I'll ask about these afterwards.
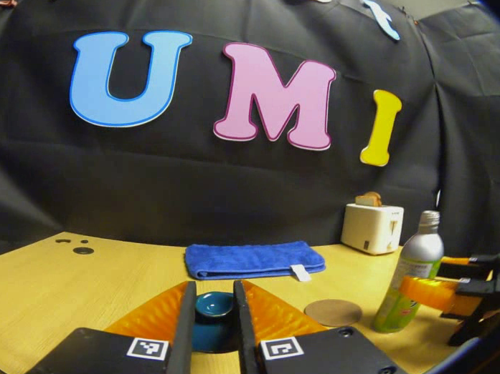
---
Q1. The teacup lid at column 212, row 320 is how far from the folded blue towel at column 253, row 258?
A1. 459 mm

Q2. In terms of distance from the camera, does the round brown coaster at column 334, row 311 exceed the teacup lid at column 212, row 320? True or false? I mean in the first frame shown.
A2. true

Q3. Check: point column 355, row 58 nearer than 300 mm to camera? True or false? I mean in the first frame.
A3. false

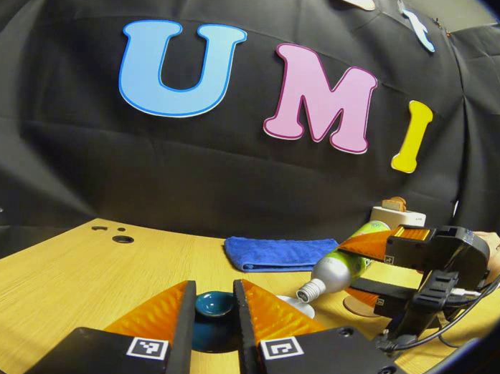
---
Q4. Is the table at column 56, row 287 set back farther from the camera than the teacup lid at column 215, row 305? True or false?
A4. true

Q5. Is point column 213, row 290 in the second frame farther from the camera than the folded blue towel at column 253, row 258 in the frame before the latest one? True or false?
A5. false

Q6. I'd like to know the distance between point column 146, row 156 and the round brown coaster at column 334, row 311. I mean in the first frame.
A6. 589 mm

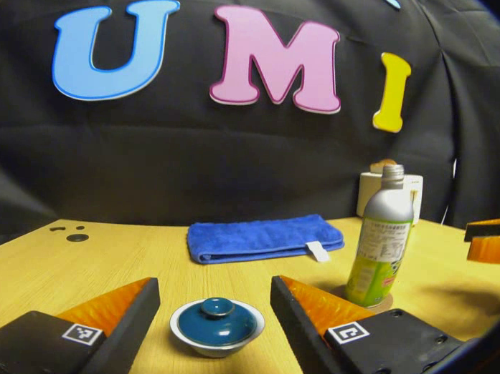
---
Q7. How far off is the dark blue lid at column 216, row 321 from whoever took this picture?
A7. 150 mm

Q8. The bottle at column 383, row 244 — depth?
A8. 216 mm

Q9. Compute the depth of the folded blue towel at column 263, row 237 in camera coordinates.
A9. 482 mm

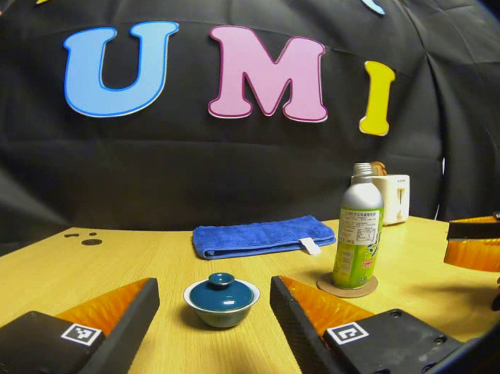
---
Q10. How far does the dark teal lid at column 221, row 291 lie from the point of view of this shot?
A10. 214 mm

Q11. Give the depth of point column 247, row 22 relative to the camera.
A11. 578 mm

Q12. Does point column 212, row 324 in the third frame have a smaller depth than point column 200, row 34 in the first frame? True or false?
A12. true

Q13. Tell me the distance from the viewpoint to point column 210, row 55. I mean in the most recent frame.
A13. 565 mm

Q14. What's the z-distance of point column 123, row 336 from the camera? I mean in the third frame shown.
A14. 69 mm

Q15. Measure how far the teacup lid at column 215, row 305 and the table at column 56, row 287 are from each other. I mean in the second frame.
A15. 284 mm

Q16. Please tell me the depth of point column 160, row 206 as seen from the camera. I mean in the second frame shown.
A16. 642 mm

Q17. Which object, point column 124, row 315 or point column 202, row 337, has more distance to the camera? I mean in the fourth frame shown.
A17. point column 202, row 337

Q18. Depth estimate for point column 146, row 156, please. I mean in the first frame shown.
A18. 567 mm

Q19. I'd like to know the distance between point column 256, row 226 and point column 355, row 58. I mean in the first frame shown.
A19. 827 mm

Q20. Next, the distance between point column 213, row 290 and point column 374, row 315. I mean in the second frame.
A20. 294 mm

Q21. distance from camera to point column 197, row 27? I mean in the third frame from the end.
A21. 504 mm

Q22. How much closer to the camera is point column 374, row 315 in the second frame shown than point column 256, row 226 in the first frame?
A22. 416 mm

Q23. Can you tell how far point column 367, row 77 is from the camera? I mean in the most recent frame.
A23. 723 mm

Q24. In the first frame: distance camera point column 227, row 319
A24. 106 mm

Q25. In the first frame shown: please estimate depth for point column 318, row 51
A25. 691 mm

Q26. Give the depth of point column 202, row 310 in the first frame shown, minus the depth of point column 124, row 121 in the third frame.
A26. -368 mm

